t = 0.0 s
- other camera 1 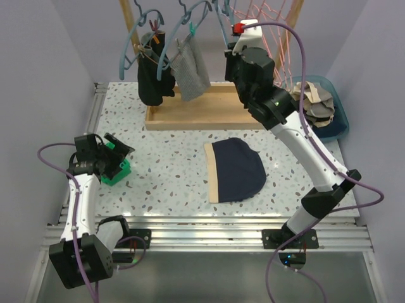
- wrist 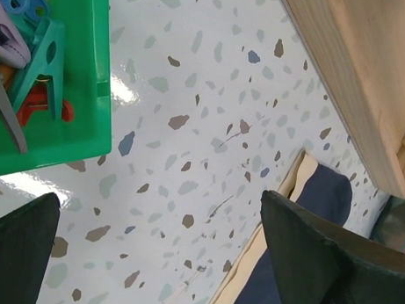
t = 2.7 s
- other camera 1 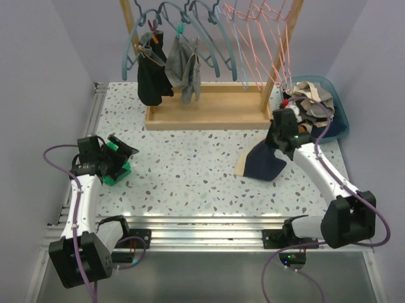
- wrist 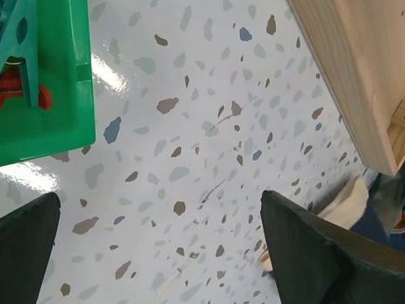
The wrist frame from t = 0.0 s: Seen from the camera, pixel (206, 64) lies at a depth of 0.30 meters.
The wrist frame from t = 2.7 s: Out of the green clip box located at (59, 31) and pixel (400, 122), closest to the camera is the green clip box located at (59, 31).
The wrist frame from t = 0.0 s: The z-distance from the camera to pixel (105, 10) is 0.15 meters.
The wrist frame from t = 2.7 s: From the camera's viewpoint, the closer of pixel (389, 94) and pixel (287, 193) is pixel (287, 193).
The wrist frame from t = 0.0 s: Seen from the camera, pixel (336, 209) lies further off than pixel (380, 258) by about 0.48 meters.
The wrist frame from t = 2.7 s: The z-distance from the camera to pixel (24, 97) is 0.17 meters.
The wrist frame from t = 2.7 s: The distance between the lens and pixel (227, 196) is 0.40 meters.
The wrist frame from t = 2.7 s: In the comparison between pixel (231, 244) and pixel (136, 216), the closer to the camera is pixel (136, 216).
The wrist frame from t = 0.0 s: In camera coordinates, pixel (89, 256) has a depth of 0.29 meters.
